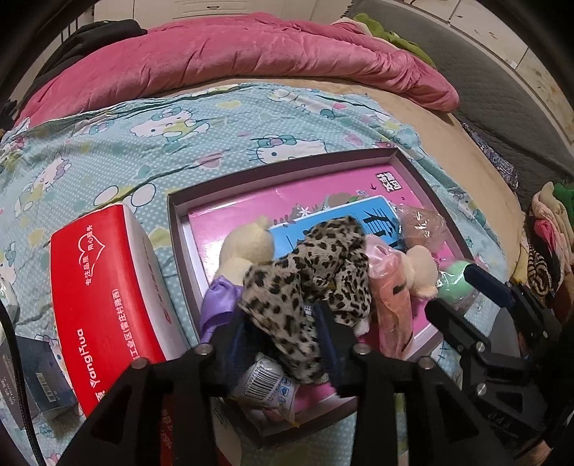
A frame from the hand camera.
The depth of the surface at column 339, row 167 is 25 cm.
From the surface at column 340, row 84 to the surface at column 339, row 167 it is 40 cm.
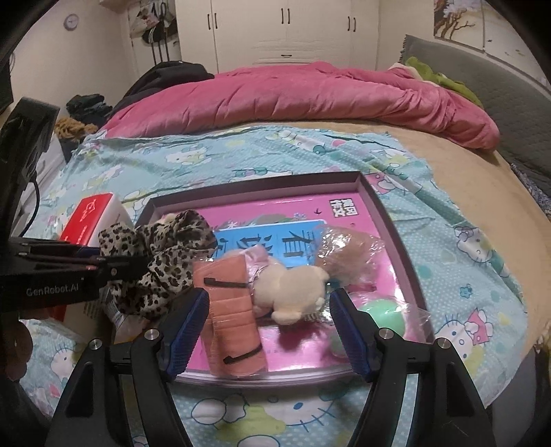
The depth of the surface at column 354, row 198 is 26 cm.
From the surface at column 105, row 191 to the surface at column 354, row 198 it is 47 cm.
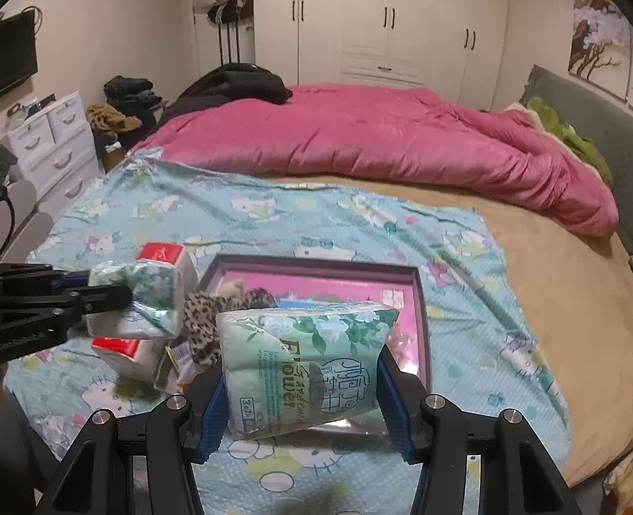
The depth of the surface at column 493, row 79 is 189 cm.
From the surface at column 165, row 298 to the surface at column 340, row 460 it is 22 cm.
